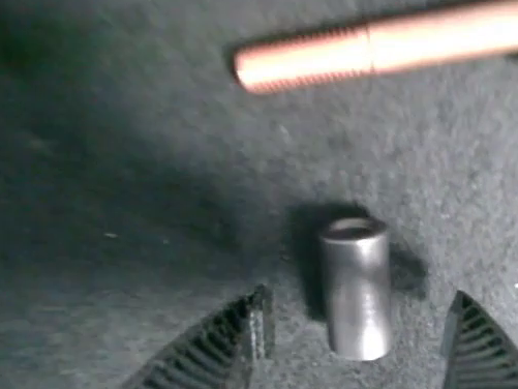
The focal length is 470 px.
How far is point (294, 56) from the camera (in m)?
0.116
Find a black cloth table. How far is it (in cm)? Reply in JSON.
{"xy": [89, 192], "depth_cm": 13.7}
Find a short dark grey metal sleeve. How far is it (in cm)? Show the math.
Location: (356, 286)
Edge pixels: (353, 217), (360, 360)
Span in the image = √((360 − 353)² + (360 − 217)²) = 143 px
True span ≈ 4.0 cm
Depth = focal length × true span / span in the image = 470 × 4.0 / 143 = 13.1 cm
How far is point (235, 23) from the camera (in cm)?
11.8
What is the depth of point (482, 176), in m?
0.128
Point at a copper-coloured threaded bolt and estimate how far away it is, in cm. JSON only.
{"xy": [399, 42], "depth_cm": 11.2}
